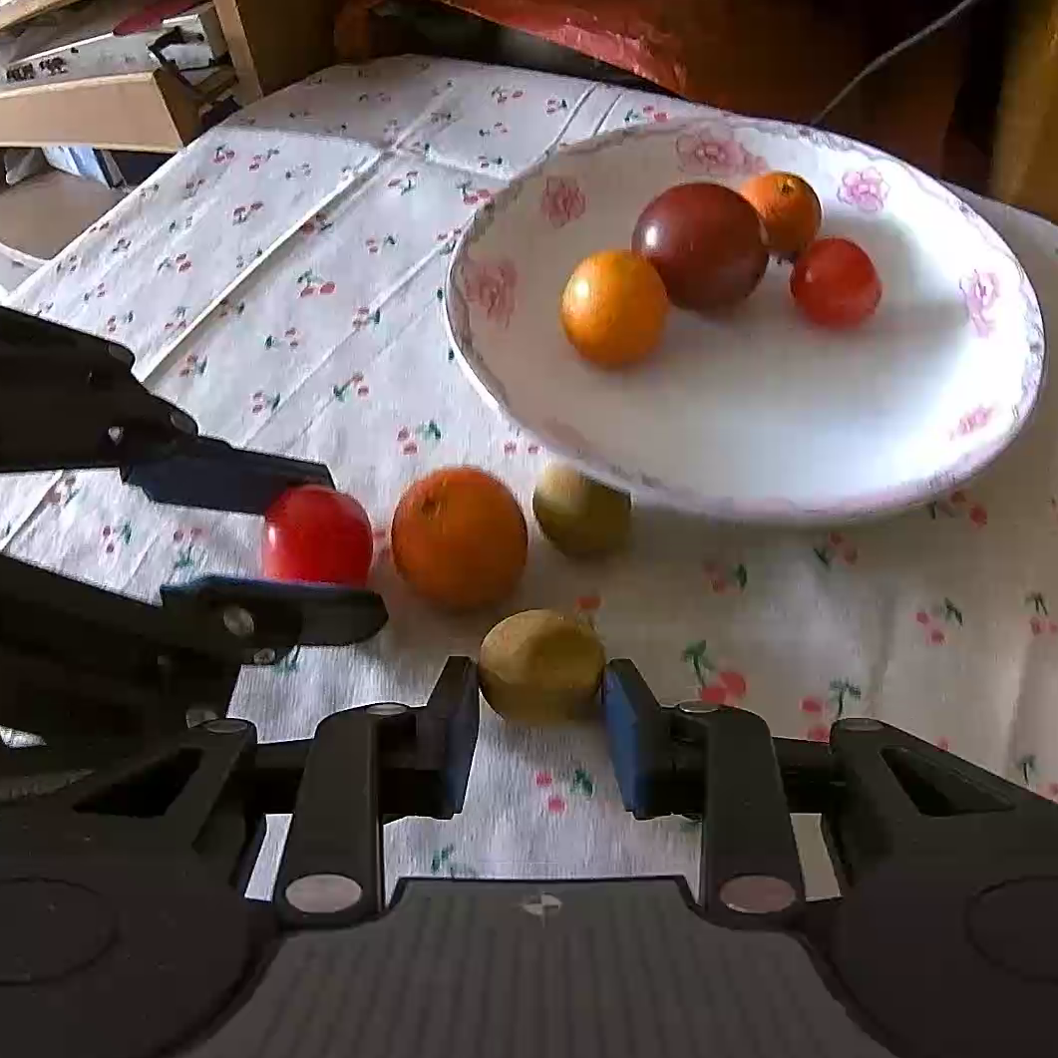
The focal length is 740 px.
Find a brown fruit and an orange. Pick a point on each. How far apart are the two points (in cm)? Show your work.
Brown fruit: pixel (542, 665), depth: about 14.5 cm
Orange: pixel (459, 535), depth: about 17.2 cm
Gap across the image: about 3.1 cm
Depth gap = 17.2 - 14.5 = 2.7 cm
Straight-line distance = sqrt(gap across the image^2 + depth gap^2) = sqrt(3.1^2 + 2.7^2) = 4.1 cm
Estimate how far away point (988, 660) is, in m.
0.160
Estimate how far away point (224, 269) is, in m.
0.281
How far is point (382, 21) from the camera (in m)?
0.360
